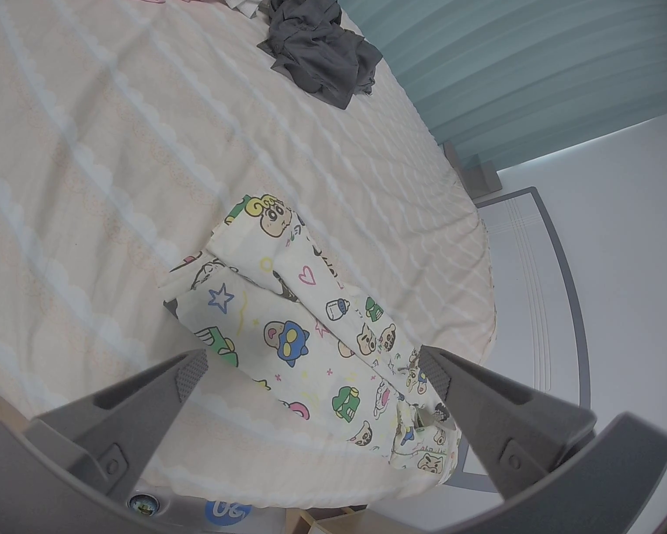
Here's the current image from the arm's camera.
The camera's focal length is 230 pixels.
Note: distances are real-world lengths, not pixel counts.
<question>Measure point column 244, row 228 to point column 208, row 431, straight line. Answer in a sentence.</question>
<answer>From point column 244, row 228 to point column 208, row 431 it is 17.9 centimeters.</answer>
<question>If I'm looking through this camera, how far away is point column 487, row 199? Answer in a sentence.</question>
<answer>Seen from the camera, point column 487, row 199 lies at a depth of 127.8 centimeters.</answer>
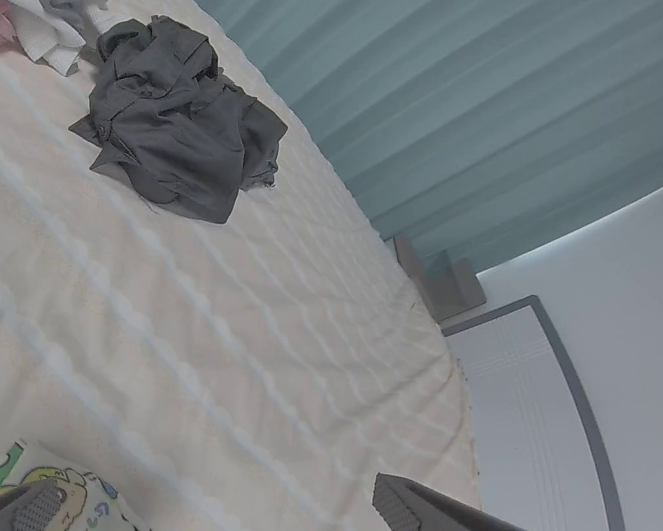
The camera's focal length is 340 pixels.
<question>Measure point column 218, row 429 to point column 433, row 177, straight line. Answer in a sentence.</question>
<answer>From point column 218, row 429 to point column 433, row 177 it is 144.0 centimeters.</answer>
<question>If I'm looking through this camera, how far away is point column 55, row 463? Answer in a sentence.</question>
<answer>Seen from the camera, point column 55, row 463 lies at a depth of 11.0 centimeters.</answer>
